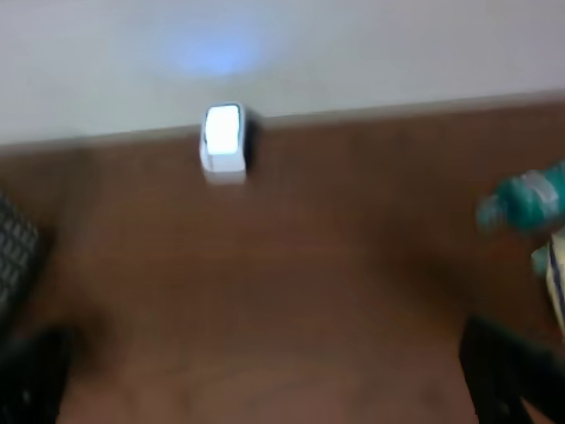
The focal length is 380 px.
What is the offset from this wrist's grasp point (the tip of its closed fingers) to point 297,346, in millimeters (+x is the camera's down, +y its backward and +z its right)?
(159, -457, 26)

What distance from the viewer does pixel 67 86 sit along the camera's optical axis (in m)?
0.808

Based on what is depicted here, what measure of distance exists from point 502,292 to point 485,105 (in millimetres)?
387

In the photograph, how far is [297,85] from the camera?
0.764 meters

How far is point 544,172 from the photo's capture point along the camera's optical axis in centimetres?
61.0

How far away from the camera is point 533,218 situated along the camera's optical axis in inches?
22.92

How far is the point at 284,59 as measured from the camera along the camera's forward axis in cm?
72.0

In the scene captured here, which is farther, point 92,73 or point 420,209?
point 92,73

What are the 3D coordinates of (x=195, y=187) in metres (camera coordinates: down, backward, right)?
(-0.049, -0.766, -0.176)

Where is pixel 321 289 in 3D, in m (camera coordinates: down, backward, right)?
(0.119, -0.596, 0.060)

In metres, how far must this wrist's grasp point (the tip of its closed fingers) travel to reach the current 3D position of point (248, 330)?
0.506

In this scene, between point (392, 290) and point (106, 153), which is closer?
point (392, 290)

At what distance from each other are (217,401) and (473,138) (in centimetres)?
61.9

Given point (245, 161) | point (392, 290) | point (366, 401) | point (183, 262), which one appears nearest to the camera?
point (366, 401)

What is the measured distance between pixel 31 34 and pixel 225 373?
733 millimetres

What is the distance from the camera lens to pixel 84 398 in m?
0.556

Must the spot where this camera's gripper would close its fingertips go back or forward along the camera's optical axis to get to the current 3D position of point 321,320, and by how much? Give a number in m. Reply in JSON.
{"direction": "forward", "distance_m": 0.472}

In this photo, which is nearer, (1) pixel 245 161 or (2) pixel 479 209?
(2) pixel 479 209

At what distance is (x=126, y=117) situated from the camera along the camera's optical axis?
86.8cm

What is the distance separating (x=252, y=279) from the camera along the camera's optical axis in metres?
0.625

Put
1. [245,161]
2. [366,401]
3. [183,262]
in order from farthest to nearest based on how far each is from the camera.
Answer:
1. [245,161]
2. [183,262]
3. [366,401]

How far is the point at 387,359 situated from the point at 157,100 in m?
0.678

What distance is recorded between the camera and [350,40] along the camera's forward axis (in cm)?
68.1

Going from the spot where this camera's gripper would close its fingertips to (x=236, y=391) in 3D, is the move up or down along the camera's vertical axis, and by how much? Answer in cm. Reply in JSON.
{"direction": "down", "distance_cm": 21.5}

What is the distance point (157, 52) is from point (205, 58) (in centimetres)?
9.5

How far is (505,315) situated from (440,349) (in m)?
0.100

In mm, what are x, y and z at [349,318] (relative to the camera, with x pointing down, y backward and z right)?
(155, -562, 96)
